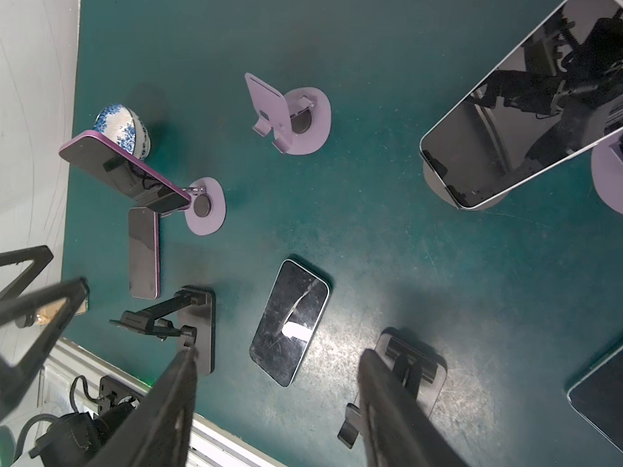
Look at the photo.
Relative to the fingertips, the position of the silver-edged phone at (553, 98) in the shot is higher.
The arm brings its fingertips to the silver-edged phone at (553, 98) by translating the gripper 18.0 cm to the right, 5.1 cm up and 14.2 cm forward.
